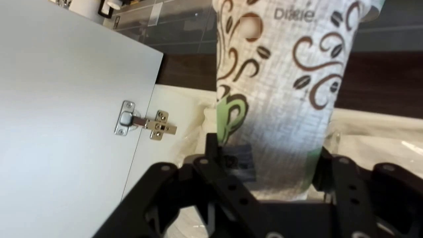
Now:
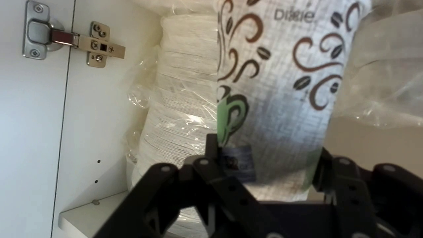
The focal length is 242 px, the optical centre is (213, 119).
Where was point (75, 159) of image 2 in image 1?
hidden
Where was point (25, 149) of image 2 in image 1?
[101, 195]
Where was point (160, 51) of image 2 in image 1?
[201, 130]
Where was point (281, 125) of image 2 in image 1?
moved
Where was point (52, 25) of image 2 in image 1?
[134, 114]
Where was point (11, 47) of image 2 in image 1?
[109, 128]
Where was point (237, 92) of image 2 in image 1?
moved
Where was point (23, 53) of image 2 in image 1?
[114, 131]
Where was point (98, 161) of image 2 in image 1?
hidden
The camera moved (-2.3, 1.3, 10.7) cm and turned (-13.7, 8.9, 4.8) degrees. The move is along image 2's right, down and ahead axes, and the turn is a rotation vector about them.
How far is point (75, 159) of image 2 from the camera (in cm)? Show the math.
In image 1: hidden, so can't triangulate
Estimated depth ≈ 32.4 cm
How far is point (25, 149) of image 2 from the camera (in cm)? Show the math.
In image 1: (101, 195)
Lens distortion: small
Without the rotation = (101, 195) rotated by (13.7, -8.9, -4.8) degrees = (64, 149)
Shift in x = 64 - 25 = 39 px
Pixels from centre = 64 - 213 = -149 px
Depth = (focal length · move right - pixels from centre · move ahead) / shift = (242 · (-2.3) - (-149) · 10.7) / 39 = (-556.6 - (-1594.3)) / 39 = 1037.7 / 39 = 26.6 cm
